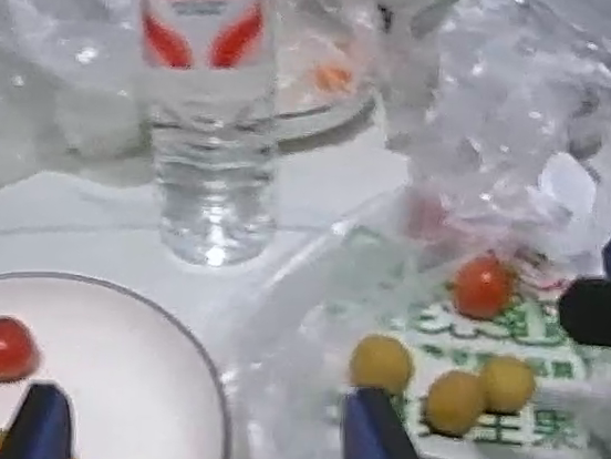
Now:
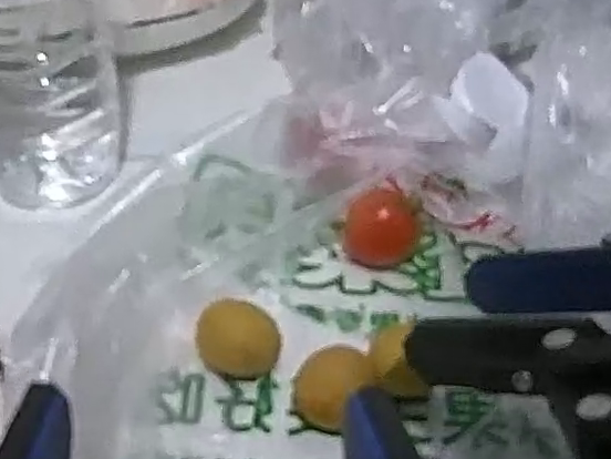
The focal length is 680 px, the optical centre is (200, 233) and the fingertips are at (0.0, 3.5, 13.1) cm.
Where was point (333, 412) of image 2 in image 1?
[453, 420]
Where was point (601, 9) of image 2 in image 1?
out of view
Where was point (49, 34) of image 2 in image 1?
[240, 125]
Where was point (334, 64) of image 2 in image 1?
[450, 159]
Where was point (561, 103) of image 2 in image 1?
out of view
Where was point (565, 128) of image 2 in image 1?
out of view
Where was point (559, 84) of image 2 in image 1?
out of view
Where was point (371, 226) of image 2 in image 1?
[476, 287]
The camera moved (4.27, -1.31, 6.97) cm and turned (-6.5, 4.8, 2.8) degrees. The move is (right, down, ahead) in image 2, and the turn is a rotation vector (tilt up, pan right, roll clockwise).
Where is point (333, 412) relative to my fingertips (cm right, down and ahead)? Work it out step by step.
Match in image 1: (453, 420)
Lens distortion: too large to triangulate
Depth by eye ~ 19.3 cm
Right of the camera ~ 3.9 cm
Down from the camera ~ 5.3 cm
Offset = (right, down, depth) - fingertips = (3.9, 5.3, 19.3) - (0.0, 3.5, 13.1) = (3.9, 1.8, 6.2) cm
Between the fingers? no
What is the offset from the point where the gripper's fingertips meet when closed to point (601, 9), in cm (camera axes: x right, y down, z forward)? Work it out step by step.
Match in image 1: out of view, so can't triangulate
Depth by eye ~ 24.2 cm
Right of the camera ~ 17.1 cm
Down from the camera ~ -9.6 cm
Offset = (right, down, depth) - fingertips = (17.1, -9.6, 24.2) - (0.0, 3.5, 13.1) = (17.1, -13.1, 11.1) cm
Between the fingers? no
